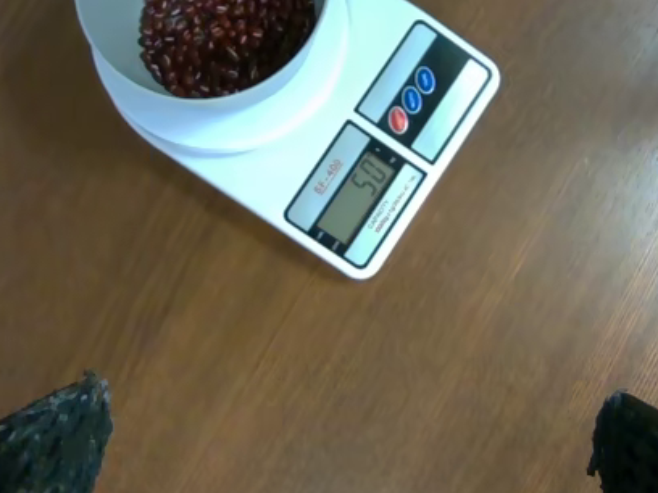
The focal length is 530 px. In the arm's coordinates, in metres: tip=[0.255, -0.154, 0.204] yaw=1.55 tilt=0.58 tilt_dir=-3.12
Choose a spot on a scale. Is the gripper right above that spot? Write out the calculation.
Scale: at (333, 160)
Where the gripper would land: (369, 337)
Gap right in the picture ≈ -0.021 m
Gap up in the picture ≈ 0.100 m
Picture right, in the arm's axes = (cos(yaw), sin(yaw)) = (cos(1.55), sin(1.55)) = (0.021, 1.000)
Picture up, in the arm's axes = (-sin(yaw), cos(yaw)) = (-1.000, 0.021)
Move = gap right * picture right + gap up * picture up = -0.021 * (0.021, 1.000) + 0.100 * (-1.000, 0.021) = (-0.100, -0.019) m
Goal = tip + move = (0.255, -0.154) + (-0.100, -0.019) = (0.155, -0.173) m
Length of the move = sqrt((-0.100)^2 + (-0.019)^2) = 0.102 m
Lined up (within 0.02 m)? 0.102 >= 0.02, so no
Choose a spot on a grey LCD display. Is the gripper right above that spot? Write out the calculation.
Grey LCD display: at (368, 181)
Where the gripper would land: (369, 337)
Gap right in the picture ≈ -0.001 m
Gap up in the picture ≈ 0.089 m
Picture right, in the arm's axes = (cos(yaw), sin(yaw)) = (cos(1.55), sin(1.55)) = (0.021, 1.000)
Picture up, in the arm's axes = (-sin(yaw), cos(yaw)) = (-1.000, 0.021)
Move = gap right * picture right + gap up * picture up = -0.001 * (0.021, 1.000) + 0.089 * (-1.000, 0.021) = (-0.089, 0.001) m
Goal = tip + move = (0.255, -0.154) + (-0.089, 0.001) = (0.166, -0.153) m
Length of the move = sqrt((-0.089)^2 + 0.001^2) = 0.089 m
Lined up (within 0.02 m)? 0.089 >= 0.02, so no
